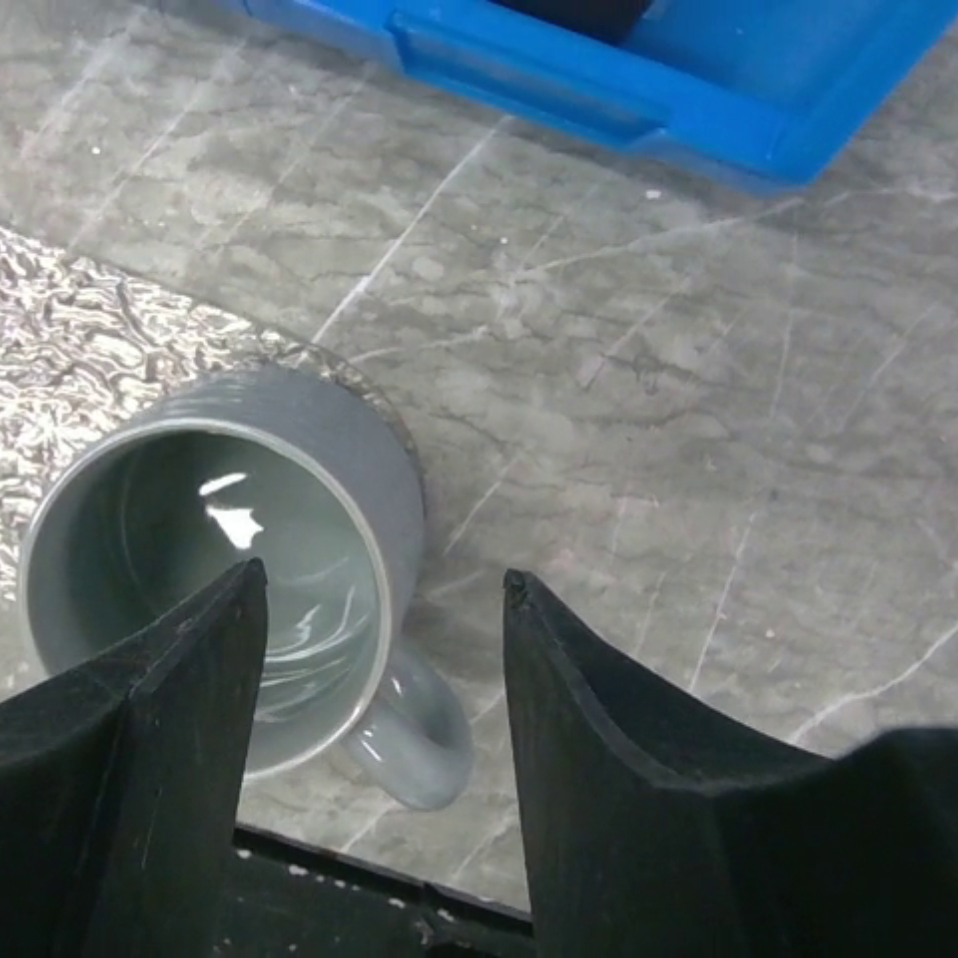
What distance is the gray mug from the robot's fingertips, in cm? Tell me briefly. From the fingertips, the distance to the gray mug comes to 14.5 centimetres.
